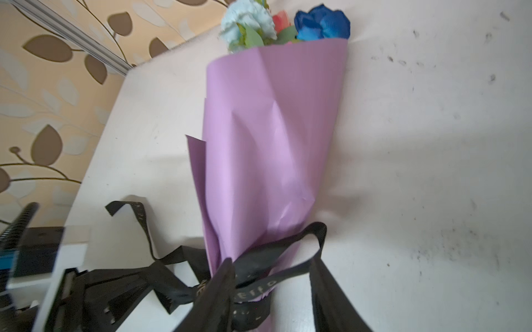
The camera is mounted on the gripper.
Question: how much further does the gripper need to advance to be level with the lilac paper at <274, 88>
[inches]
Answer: roughly 3.4 in

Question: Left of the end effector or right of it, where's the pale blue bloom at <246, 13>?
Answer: left

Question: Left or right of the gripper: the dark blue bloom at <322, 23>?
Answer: right

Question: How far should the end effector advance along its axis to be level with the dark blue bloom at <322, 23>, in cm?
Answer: roughly 21.6 cm

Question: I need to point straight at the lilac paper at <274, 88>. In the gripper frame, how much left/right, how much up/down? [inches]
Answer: 0.1 in right, 2.8 in up

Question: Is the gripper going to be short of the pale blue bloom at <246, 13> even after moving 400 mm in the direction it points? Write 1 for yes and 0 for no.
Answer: 0

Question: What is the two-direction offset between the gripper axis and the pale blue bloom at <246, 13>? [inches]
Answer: 1.2 in left, 5.5 in up

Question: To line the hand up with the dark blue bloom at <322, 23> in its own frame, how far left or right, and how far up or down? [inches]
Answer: 2.5 in right, 5.0 in up

